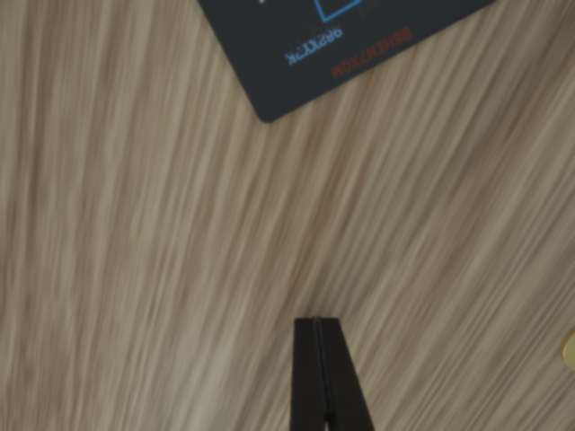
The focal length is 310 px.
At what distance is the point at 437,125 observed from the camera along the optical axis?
0.092m

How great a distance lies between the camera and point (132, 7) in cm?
8.3

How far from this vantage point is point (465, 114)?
91 millimetres

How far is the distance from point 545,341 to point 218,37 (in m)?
0.154

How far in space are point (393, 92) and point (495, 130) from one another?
0.033 metres

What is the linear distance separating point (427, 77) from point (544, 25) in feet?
0.107

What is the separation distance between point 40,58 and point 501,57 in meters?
0.129

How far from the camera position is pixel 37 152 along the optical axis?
95mm

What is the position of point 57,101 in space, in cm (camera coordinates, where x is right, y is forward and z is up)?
(-6.7, 9.1, 3.3)

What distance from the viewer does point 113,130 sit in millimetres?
93

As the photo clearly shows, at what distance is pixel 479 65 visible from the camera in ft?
0.286

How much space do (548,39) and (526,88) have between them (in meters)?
0.013

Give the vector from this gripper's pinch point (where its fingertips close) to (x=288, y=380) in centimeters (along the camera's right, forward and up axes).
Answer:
(-1.0, 0.9, -2.5)

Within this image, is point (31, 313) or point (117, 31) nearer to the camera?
point (117, 31)

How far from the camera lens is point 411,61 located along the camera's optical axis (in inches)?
3.42

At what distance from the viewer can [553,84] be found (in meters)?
0.089

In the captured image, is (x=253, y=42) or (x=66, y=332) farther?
(x=66, y=332)

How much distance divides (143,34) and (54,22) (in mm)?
24

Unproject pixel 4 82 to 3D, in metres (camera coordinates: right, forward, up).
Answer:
(-0.081, 0.089, 0.038)

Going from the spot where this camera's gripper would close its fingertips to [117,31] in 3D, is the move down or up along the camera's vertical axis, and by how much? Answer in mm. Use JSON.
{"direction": "up", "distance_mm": 91}

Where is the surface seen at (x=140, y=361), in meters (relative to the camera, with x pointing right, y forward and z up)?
(-0.057, 0.120, -0.057)

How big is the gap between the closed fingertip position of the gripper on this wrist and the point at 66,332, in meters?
0.093

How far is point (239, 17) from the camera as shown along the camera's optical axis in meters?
0.083
